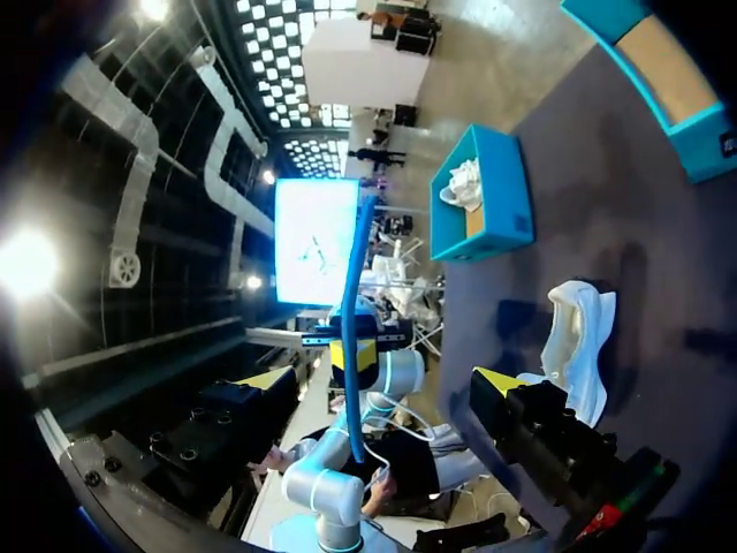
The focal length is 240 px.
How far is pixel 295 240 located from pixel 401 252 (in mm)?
2895

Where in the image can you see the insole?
(349, 338)

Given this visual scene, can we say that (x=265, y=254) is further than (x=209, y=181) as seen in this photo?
Yes

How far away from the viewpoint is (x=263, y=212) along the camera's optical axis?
6573 millimetres

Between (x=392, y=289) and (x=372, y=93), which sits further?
(x=372, y=93)

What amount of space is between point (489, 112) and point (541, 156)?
210.5 cm

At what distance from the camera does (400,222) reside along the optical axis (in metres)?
4.910

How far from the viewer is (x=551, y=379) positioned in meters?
0.293

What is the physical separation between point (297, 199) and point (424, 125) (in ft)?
12.714

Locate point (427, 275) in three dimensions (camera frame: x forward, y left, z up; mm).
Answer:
(3868, -692, 120)

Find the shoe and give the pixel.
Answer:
[577, 340]

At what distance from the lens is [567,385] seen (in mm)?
251

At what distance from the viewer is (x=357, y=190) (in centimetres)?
170.0

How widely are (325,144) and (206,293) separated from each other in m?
5.519

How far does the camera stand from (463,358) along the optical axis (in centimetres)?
82.5

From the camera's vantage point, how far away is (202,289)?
14.785 ft

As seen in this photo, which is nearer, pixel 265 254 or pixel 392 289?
pixel 392 289

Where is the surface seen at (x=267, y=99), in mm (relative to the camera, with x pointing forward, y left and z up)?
(4745, 3277, 5144)

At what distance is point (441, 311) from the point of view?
3139mm
